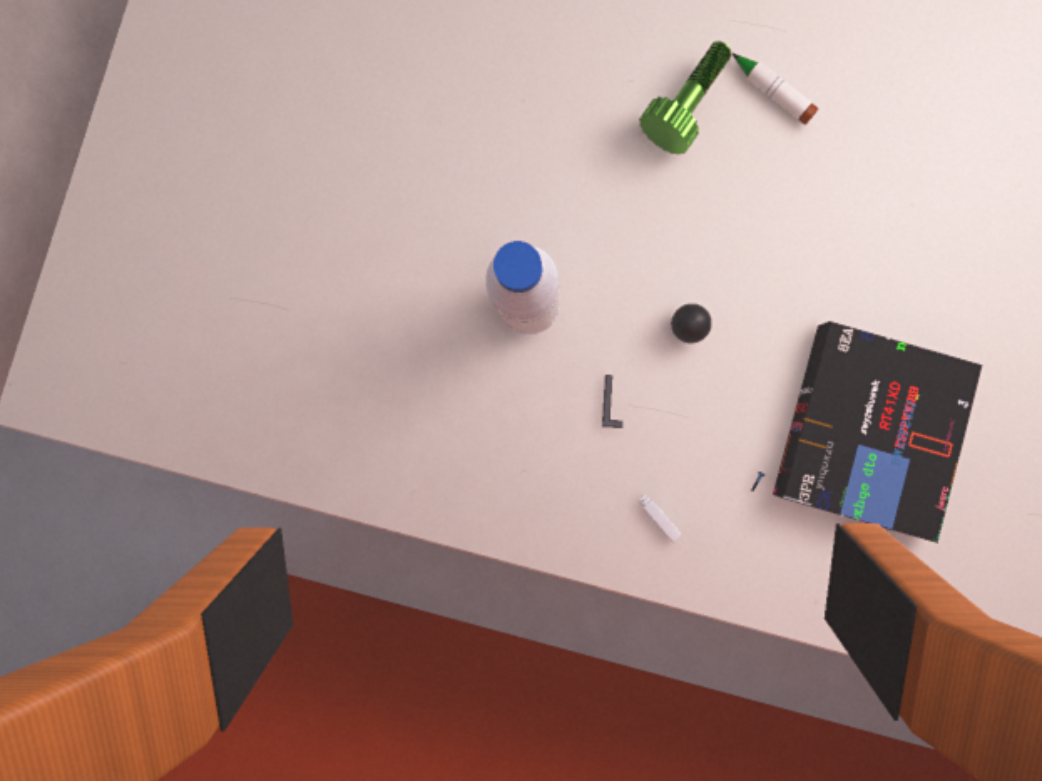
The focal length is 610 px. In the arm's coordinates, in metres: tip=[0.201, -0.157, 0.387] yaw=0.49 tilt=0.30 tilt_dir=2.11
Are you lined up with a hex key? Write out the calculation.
Hex key: pixel (607, 405)
Spot straight below the gripper: (561, 449)
Offset right in the picture ≈ 0.039 m
Offset up in the picture ≈ 0.037 m
Picture right, in the arm's axes = (cos(yaw), sin(yaw)) = (cos(0.49), sin(0.49)) = (0.882, 0.471)
Picture up, in the arm's axes = (-sin(yaw), cos(yaw)) = (-0.471, 0.882)
Move = offset right × picture right + offset up × picture up = 0.039 × (0.882, 0.471) + 0.037 × (-0.471, 0.882) = (0.017, 0.051) m
Goal = tip + move = (0.201, -0.157) + (0.017, 0.051) = (0.218, -0.106) m
Distance to move = √(0.017² + 0.051²) = 0.054 m
Lined up (within 0.02 m)? 0.054 ≥ 0.02, so no
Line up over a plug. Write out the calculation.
Plug: pixel (659, 517)
Spot straight below the gripper: (561, 449)
Offset right in the picture ≈ 0.081 m
Offset up in the picture ≈ -0.056 m
Picture right, in the arm's axes = (cos(yaw), sin(yaw)) = (cos(0.49), sin(0.49)) = (0.882, 0.471)
Picture up, in the arm's axes = (-sin(yaw), cos(yaw)) = (-0.471, 0.882)
Move = offset right × picture right + offset up × picture up = 0.081 × (0.882, 0.471) + (-0.056) × (-0.471, 0.882) = (0.098, -0.011) m
Goal = tip + move = (0.201, -0.157) + (0.098, -0.011) = (0.299, -0.168) m
Distance to move = √(0.098² + (-0.011)²) = 0.099 m
Already lined up (within 0.02 m)? 0.099 ≥ 0.02, so no
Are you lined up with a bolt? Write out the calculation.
Bolt: pixel (676, 116)
Spot straight below the gripper: (561, 449)
Offset right in the picture ≈ 0.090 m
Offset up in the picture ≈ 0.265 m
Picture right, in the arm's axes = (cos(yaw), sin(yaw)) = (cos(0.49), sin(0.49)) = (0.882, 0.471)
Picture up, in the arm's axes = (-sin(yaw), cos(yaw)) = (-0.471, 0.882)
Move = offset right × picture right + offset up × picture up = 0.090 × (0.882, 0.471) + 0.265 × (-0.471, 0.882) = (-0.045, 0.276) m
Goal = tip + move = (0.201, -0.157) + (-0.045, 0.276) = (0.156, 0.119) m
Distance to move = √((-0.045)² + 0.276²) = 0.280 m
Lined up (within 0.02 m)? 0.280 ≥ 0.02, so no
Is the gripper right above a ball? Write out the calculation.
Ball: pixel (691, 323)
Spot straight below the gripper: (561, 449)
Offset right in the picture ≈ 0.104 m
Offset up in the picture ≈ 0.102 m
Picture right, in the arm's axes = (cos(yaw), sin(yaw)) = (cos(0.49), sin(0.49)) = (0.882, 0.471)
Picture up, in the arm's axes = (-sin(yaw), cos(yaw)) = (-0.471, 0.882)
Move = offset right × picture right + offset up × picture up = 0.104 × (0.882, 0.471) + 0.102 × (-0.471, 0.882) = (0.044, 0.139) m
Goal = tip + move = (0.201, -0.157) + (0.044, 0.139) = (0.245, -0.018) m
Distance to move = √(0.044² + 0.139²) = 0.146 m
Lined up (within 0.02 m)? 0.146 ≥ 0.02, so no
